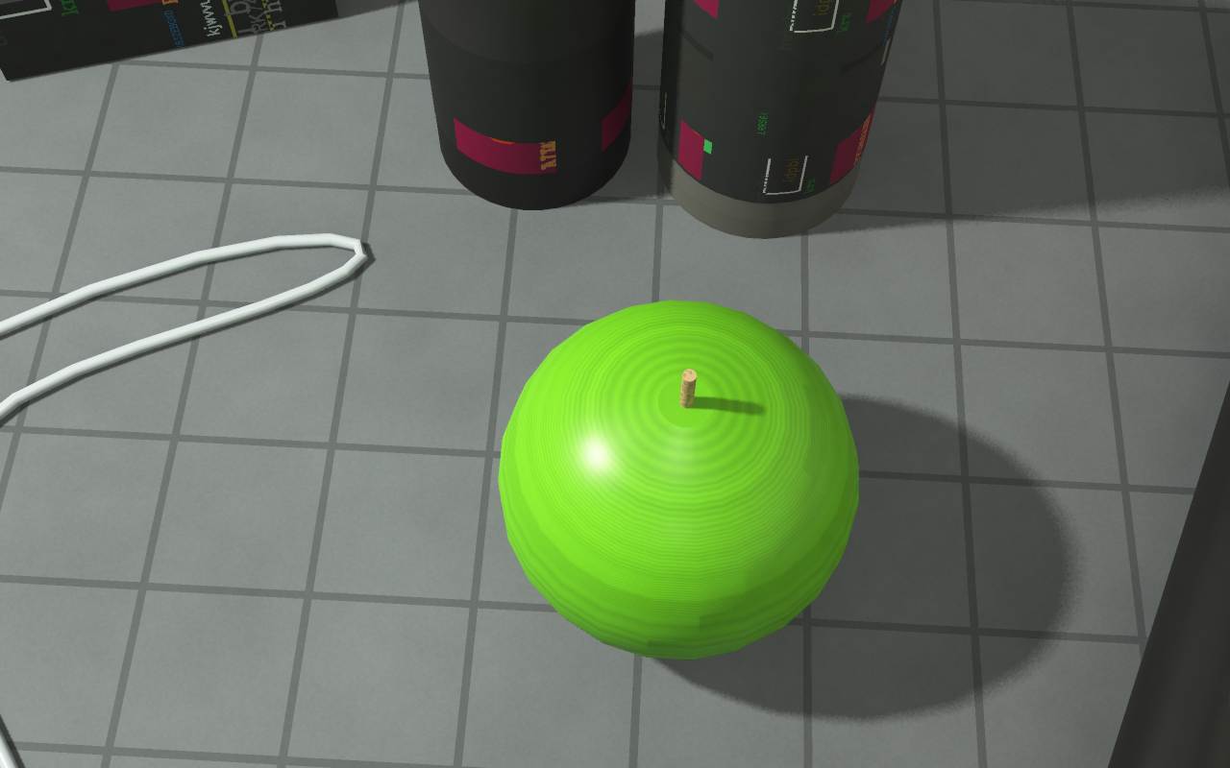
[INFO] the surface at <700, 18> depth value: 31 centimetres
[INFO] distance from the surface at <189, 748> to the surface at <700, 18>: 18 centimetres
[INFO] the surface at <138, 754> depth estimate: 31 centimetres
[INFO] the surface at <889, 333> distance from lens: 36 centimetres
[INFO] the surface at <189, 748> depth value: 31 centimetres
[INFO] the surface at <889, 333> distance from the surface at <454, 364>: 10 centimetres
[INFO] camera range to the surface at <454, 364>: 35 centimetres
